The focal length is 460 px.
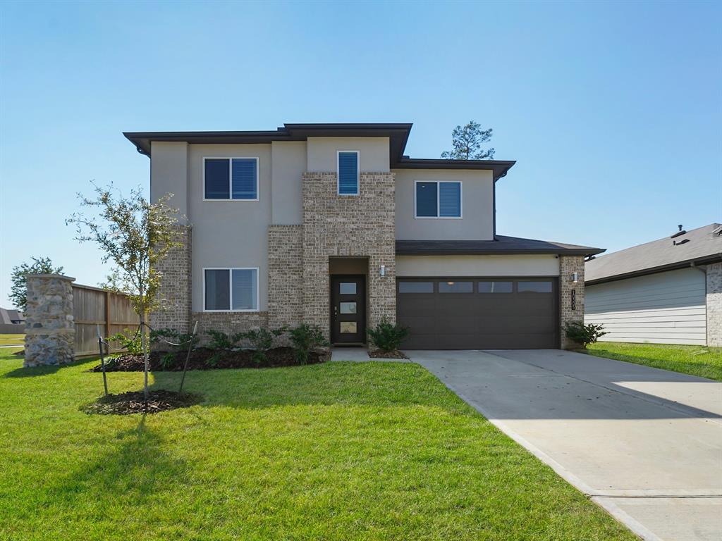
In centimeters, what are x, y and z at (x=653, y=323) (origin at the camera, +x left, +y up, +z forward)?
(-1122, -204, 1753)

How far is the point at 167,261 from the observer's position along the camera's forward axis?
1302cm

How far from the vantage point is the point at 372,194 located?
514 inches

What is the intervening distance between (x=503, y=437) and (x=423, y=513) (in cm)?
214

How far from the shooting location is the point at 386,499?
3635 mm

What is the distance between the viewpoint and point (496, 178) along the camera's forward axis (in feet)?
51.5

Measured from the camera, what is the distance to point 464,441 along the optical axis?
16.6ft

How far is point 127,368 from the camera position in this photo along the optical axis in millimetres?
10844

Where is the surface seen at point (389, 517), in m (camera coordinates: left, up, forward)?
(-0.21, -1.82, 3.36)

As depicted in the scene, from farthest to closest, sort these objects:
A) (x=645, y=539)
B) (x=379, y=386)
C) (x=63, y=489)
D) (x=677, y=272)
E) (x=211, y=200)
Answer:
(x=677, y=272)
(x=211, y=200)
(x=379, y=386)
(x=63, y=489)
(x=645, y=539)

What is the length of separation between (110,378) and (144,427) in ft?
14.5

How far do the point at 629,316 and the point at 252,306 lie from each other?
50.7ft

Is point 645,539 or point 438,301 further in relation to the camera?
point 438,301

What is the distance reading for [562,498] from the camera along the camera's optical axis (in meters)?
3.68

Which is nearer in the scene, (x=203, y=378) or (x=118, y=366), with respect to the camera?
(x=203, y=378)

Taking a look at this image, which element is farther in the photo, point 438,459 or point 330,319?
point 330,319

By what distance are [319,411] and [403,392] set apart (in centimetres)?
176

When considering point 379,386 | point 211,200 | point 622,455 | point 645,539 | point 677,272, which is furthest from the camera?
point 677,272

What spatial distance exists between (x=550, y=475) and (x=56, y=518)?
4.06m

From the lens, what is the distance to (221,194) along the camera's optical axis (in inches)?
535

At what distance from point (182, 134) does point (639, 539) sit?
13431mm

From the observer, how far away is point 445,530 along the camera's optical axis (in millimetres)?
3197

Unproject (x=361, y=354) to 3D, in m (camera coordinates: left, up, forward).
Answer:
(-0.01, -2.30, 12.48)
